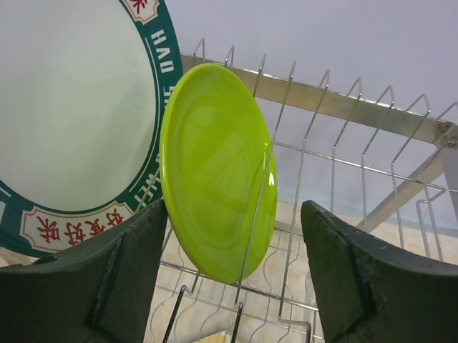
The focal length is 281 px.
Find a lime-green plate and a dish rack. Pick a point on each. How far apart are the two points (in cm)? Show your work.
Lime-green plate: pixel (218, 168), depth ≈ 19.7 cm
Dish rack: pixel (343, 107), depth ≈ 27.6 cm
Gap across the image ≈ 13.5 cm
Depth gap = 27.6 - 19.7 = 7.9 cm
Straight-line distance = √(gap across the image² + depth gap²) = √(13.5² + 7.9²) = 15.6 cm
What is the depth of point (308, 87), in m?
0.270
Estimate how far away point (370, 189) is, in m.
0.579
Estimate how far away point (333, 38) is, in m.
0.360
